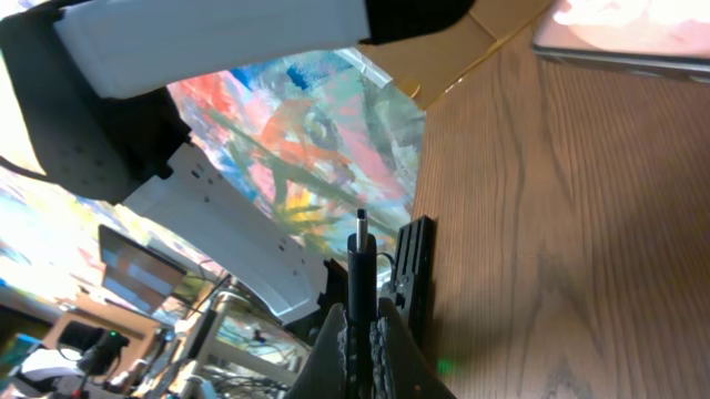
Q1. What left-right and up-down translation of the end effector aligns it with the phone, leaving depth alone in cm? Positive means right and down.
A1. [6.2, -7.1]

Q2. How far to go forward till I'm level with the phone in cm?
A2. 1.4

